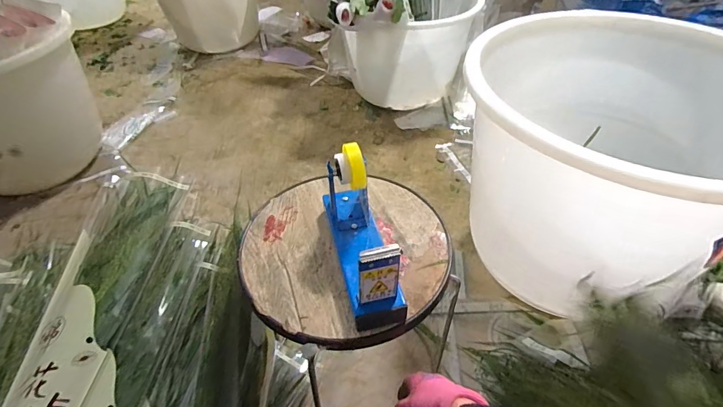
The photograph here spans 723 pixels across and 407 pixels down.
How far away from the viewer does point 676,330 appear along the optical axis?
92.3 cm

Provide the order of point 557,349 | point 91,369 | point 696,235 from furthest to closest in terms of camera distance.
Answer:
1. point 557,349
2. point 696,235
3. point 91,369

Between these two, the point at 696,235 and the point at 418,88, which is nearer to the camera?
the point at 696,235

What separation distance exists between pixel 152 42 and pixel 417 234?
2.340 meters

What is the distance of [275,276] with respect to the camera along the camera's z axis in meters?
0.523

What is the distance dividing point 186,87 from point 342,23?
3.151 feet

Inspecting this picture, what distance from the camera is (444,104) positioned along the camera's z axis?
1.607m

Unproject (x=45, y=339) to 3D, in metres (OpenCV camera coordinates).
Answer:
(-0.401, 0.173, 0.512)

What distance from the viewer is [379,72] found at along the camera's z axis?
5.020 ft

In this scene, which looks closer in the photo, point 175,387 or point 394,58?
point 175,387

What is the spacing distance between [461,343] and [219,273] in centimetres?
58.4

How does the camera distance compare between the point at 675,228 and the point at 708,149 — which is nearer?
the point at 675,228

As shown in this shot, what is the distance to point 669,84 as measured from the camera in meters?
0.920

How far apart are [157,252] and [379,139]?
1.036 metres

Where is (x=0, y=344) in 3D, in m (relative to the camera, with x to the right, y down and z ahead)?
(-0.473, 0.184, 0.527)

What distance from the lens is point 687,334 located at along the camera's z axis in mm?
902

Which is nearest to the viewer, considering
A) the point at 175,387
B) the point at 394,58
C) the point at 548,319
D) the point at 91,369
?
the point at 91,369

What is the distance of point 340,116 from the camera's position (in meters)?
1.657

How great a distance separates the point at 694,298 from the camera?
0.865 m

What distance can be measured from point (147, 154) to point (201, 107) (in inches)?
13.61

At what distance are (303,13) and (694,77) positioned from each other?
212.1 cm

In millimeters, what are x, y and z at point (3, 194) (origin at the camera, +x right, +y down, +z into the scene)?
(-1261, -31, 1420)

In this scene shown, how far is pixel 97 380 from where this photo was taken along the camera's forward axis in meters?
0.494
